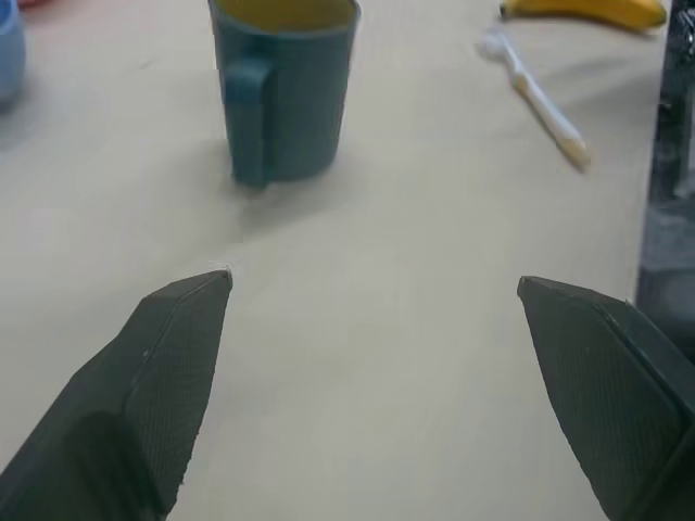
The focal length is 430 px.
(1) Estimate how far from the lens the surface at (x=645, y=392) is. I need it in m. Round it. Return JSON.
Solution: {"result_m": 0.06}
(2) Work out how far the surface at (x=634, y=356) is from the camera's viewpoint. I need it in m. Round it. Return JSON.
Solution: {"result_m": 0.07}
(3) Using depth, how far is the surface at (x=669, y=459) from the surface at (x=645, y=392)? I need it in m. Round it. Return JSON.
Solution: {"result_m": 0.01}
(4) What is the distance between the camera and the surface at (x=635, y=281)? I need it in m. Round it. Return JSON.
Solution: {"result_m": 0.24}
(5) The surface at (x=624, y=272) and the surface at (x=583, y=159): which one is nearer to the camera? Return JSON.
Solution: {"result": "surface at (x=624, y=272)"}
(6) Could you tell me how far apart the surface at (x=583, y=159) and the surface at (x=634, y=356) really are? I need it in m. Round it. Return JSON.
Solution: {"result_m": 0.27}
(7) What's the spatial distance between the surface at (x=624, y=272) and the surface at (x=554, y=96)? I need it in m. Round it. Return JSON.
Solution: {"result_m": 0.17}
